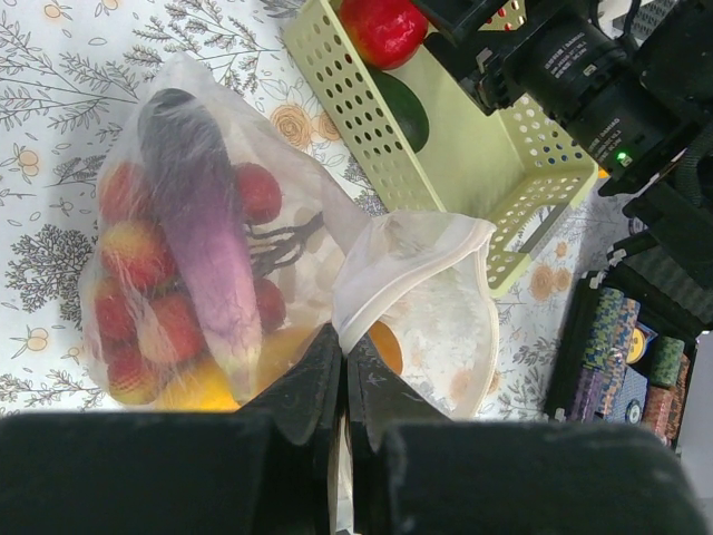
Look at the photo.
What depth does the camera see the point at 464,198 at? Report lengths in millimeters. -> approximately 510 mm
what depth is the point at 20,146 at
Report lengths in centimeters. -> approximately 30.3 cm
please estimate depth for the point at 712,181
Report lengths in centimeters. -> approximately 27.1 cm
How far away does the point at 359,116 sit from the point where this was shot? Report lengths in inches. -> approximately 15.2 in
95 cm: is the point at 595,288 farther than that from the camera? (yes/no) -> no
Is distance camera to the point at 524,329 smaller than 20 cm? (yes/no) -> no
